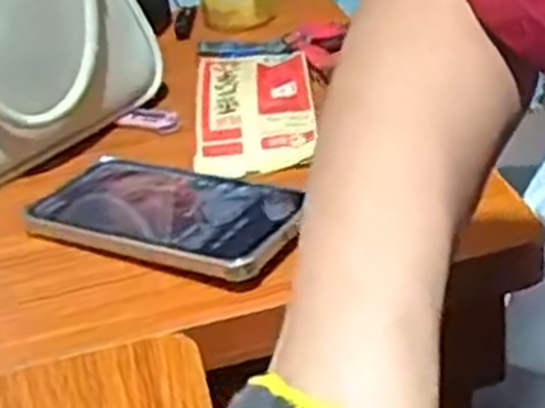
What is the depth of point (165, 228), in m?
0.550
